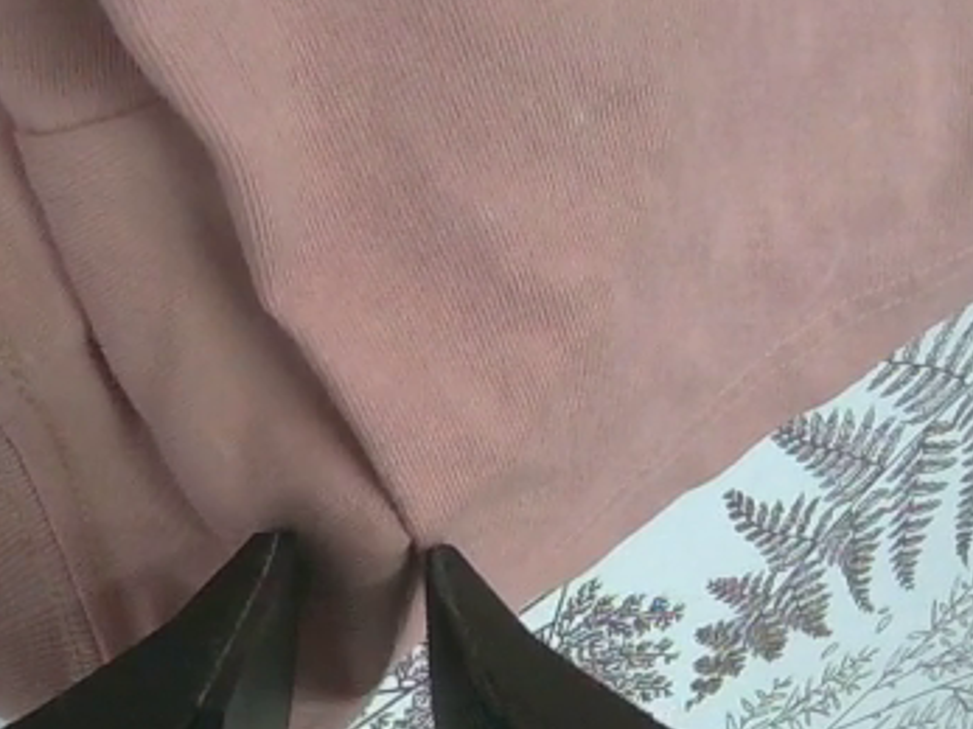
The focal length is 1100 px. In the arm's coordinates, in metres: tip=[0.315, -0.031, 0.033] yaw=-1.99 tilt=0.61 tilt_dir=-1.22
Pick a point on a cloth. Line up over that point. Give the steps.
Cloth: at (379, 155)
Going straight down, the gripper lands at: (351, 563)
Offset right in the picture ≈ 0.000 m
Offset up in the picture ≈ 0.057 m
Picture right, in the arm's axes = (cos(yaw), sin(yaw)) = (cos(-1.99), sin(-1.99)) = (-0.407, -0.913)
Picture up, in the arm's axes = (-sin(yaw), cos(yaw)) = (0.913, -0.407)
Move = offset right × picture right + offset up × picture up = 0.000 × (-0.407, -0.913) + 0.057 × (0.913, -0.407) = (0.052, -0.023) m
Target = tip + move = (0.315, -0.031) + (0.052, -0.023) = (0.367, -0.054) m
Length of the move = √(0.052² + (-0.023)²) = 0.057 m
Lined up before moving (within 0.02 m)? 0.057 ≥ 0.02, so no
